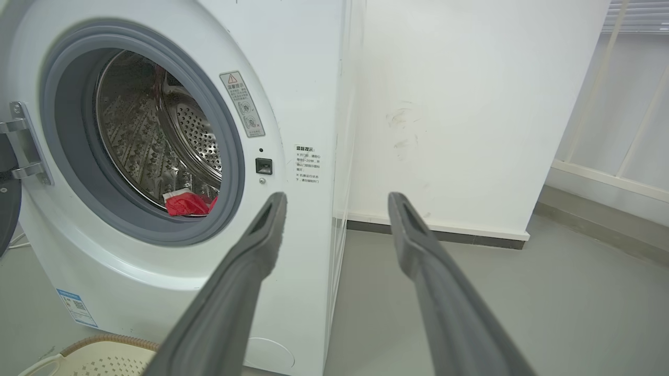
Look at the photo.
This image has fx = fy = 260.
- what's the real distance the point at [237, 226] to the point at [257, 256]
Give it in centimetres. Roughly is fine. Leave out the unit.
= 35
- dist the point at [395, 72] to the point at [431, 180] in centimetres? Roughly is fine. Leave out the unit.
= 39
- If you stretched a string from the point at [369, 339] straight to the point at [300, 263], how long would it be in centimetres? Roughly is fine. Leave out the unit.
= 39
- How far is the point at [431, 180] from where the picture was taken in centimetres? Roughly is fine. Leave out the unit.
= 92
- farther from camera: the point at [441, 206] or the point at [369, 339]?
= point at [441, 206]
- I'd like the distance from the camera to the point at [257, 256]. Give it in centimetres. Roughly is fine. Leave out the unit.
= 8
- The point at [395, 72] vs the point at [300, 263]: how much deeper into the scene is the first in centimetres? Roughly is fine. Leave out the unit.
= 43
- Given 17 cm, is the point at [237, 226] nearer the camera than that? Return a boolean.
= false
